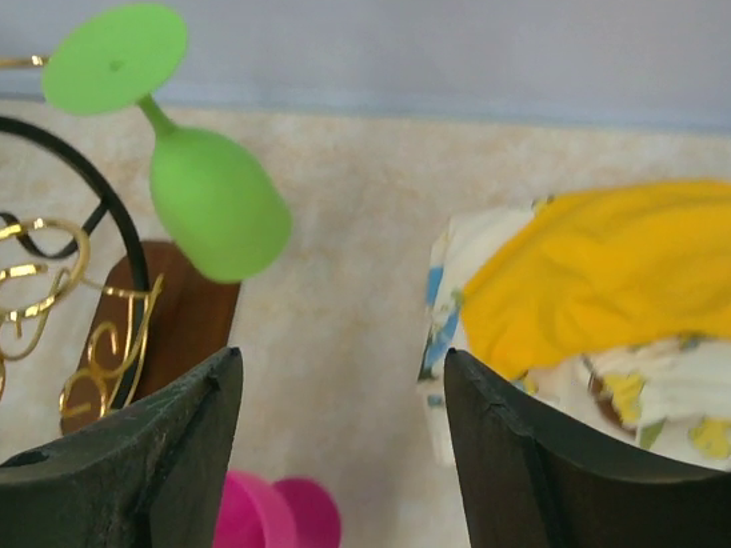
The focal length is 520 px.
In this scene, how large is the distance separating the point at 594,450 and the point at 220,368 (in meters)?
0.081

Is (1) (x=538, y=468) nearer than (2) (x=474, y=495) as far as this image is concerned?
Yes

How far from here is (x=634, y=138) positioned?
1.512 feet

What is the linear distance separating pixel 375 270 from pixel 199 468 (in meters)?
0.363

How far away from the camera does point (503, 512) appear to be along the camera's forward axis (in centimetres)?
9.1

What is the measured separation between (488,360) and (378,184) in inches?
8.34

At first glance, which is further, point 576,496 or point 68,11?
point 68,11

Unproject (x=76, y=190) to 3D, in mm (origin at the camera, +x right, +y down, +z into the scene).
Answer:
(-314, -91, 561)

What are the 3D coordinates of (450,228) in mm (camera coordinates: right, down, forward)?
(69, -37, 432)

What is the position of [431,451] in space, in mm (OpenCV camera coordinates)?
(50, 135, 394)

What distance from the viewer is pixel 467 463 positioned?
11.7 cm

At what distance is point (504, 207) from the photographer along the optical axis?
0.432 m

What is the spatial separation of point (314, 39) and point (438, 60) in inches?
4.62

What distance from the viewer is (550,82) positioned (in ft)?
1.528

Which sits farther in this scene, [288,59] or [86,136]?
[86,136]

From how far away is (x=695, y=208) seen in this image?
37.1 centimetres

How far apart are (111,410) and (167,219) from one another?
0.191m

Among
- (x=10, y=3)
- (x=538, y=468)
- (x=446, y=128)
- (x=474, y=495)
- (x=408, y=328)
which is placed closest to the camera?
(x=538, y=468)

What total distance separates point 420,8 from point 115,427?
0.431 m

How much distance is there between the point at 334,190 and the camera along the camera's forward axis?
499mm

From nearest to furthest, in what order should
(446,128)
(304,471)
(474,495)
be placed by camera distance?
(474,495)
(304,471)
(446,128)

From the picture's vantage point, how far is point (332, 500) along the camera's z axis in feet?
1.293

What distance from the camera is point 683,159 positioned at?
1.463 feet
